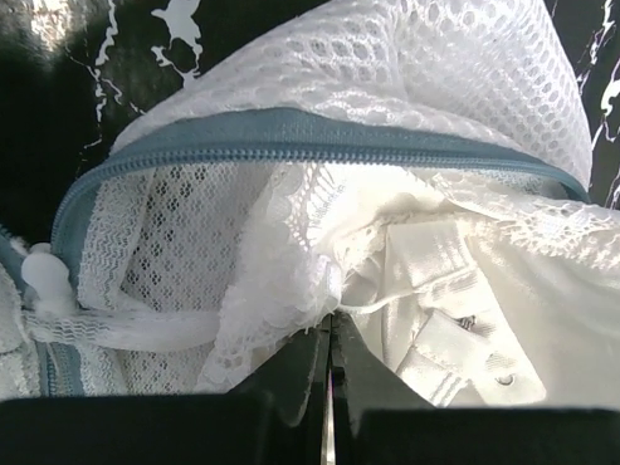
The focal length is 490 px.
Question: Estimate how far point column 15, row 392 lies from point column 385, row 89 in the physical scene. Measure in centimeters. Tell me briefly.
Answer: Close to 9.9cm.

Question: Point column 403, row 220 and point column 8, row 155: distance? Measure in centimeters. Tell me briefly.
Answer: 8.6cm

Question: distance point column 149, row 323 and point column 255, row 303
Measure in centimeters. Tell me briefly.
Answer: Estimated: 2.6cm.

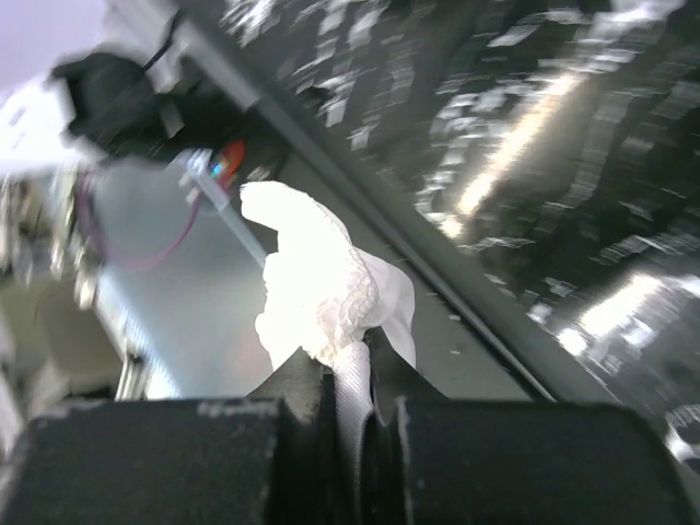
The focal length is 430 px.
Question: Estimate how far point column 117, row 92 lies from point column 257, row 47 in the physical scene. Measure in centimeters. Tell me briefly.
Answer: Close to 13.9cm.

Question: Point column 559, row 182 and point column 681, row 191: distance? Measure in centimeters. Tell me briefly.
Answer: 6.2cm

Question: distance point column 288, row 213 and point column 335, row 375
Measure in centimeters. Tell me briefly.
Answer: Estimated: 6.9cm.

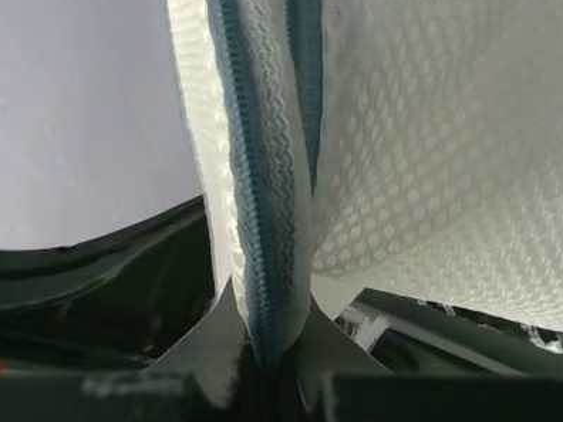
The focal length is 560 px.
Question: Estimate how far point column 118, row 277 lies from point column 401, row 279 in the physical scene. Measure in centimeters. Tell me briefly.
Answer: Close to 12.4cm.

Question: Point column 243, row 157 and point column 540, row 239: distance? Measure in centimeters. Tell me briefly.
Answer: 12.3cm

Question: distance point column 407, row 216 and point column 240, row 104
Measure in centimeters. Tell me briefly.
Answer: Estimated: 8.6cm.

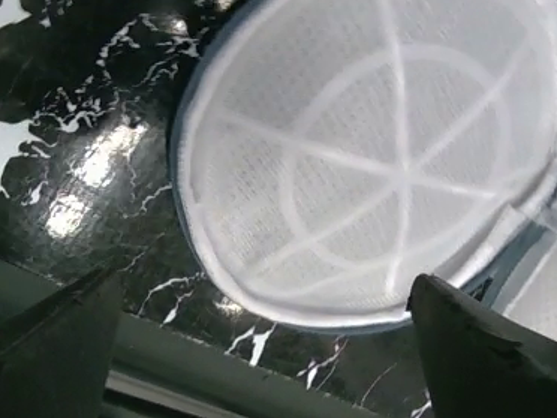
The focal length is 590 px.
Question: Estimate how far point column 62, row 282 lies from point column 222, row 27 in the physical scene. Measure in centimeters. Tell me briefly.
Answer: Close to 10.8cm.

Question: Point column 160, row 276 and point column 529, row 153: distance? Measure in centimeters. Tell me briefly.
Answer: 15.1cm

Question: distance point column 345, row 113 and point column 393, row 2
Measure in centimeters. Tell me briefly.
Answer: Estimated: 3.8cm.

